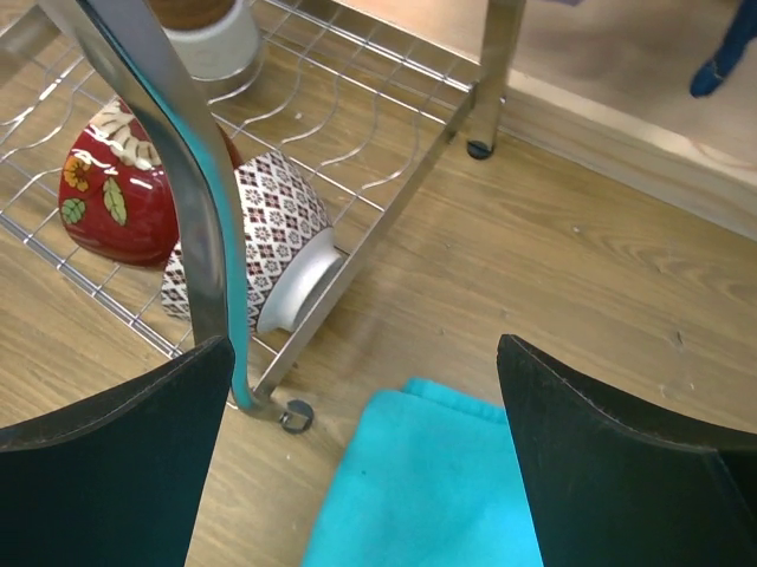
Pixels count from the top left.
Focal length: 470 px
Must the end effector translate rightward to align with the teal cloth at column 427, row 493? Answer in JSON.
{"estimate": true}
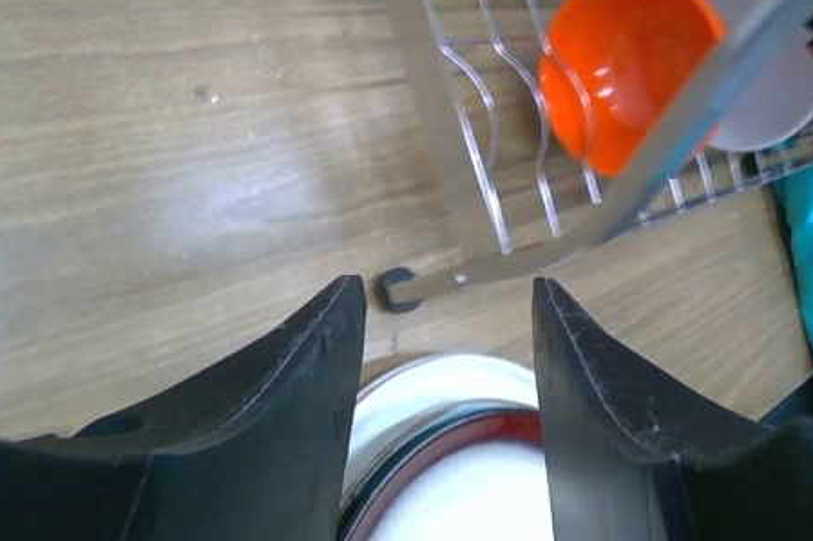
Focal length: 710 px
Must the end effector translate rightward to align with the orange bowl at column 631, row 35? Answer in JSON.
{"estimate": true}
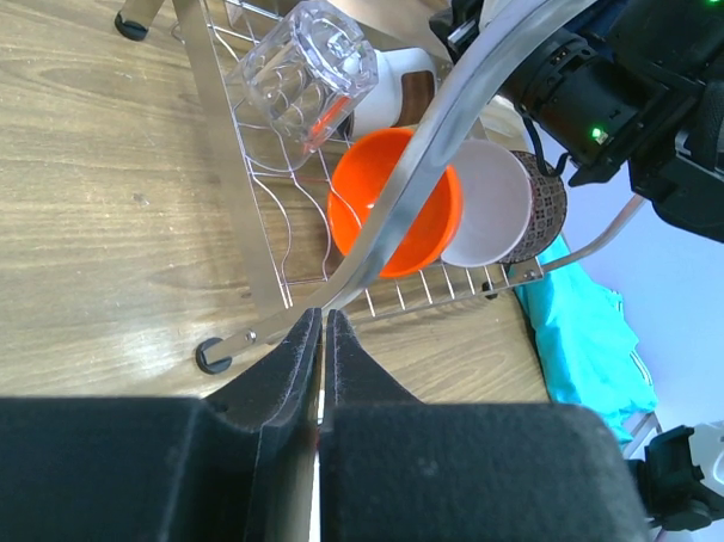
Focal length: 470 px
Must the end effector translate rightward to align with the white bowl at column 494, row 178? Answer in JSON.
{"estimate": true}
